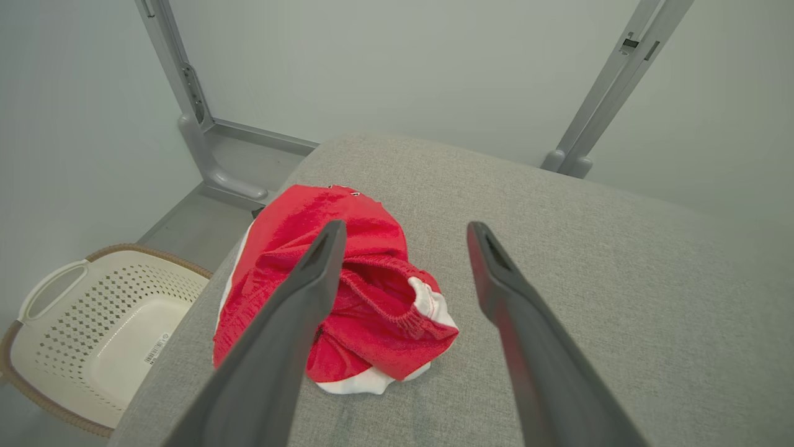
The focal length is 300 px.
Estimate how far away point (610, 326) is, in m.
0.278
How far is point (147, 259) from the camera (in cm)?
54.5
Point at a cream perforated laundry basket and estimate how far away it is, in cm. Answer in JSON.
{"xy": [93, 323], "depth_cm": 53.1}
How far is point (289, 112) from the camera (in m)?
0.846
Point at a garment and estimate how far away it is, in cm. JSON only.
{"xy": [365, 292], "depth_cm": 19.3}
